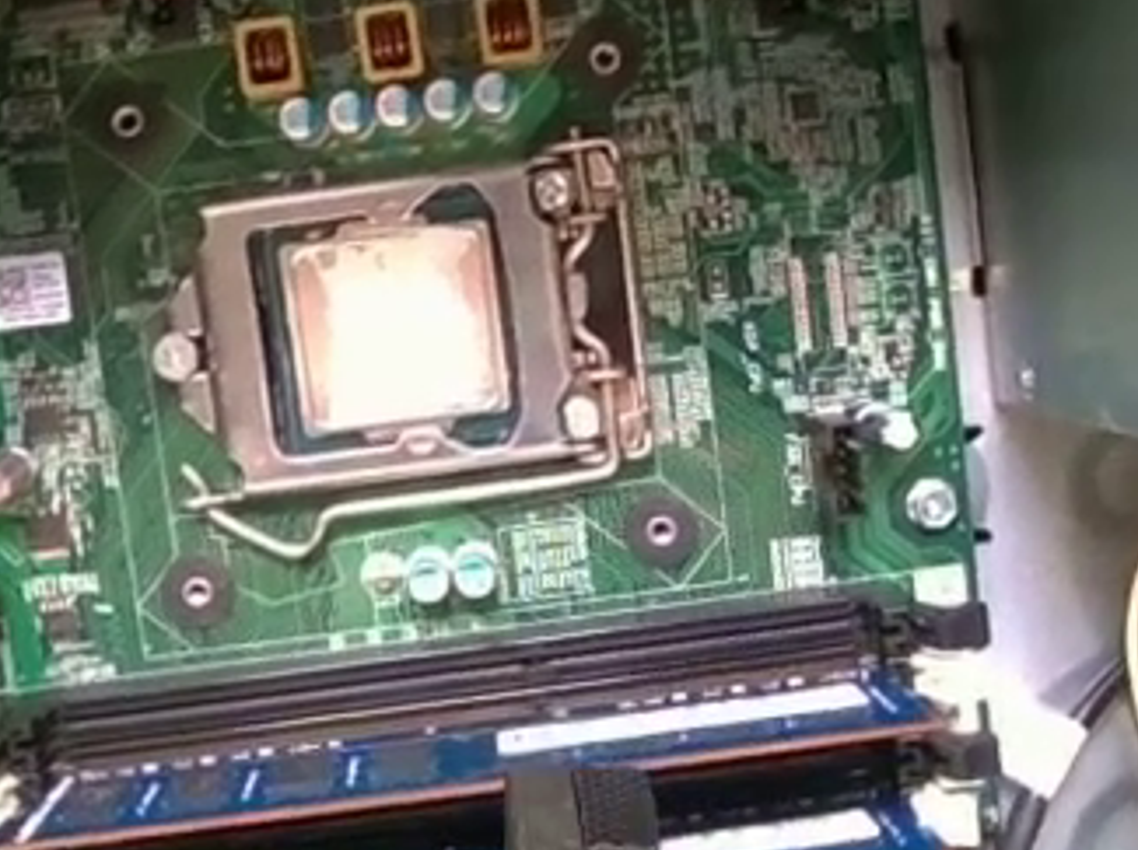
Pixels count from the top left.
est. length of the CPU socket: 7 cm
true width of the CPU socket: 5 cm
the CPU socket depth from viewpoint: 21 cm
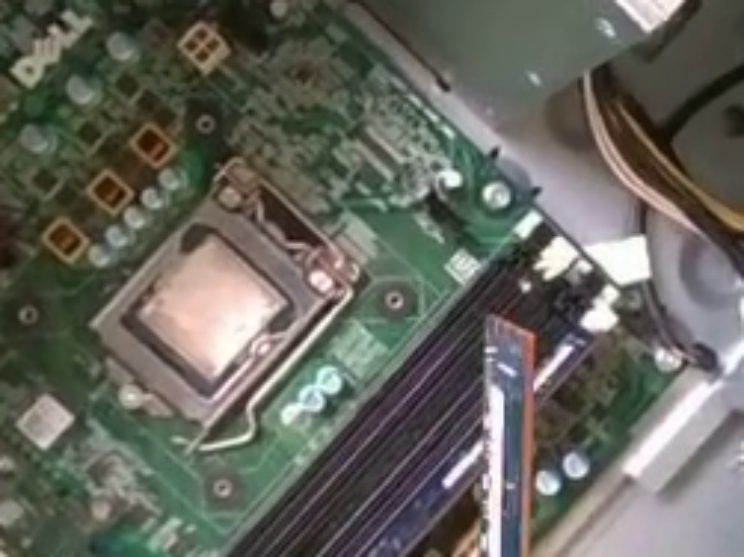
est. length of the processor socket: 7 cm
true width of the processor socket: 5 cm
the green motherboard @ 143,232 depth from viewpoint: 34 cm
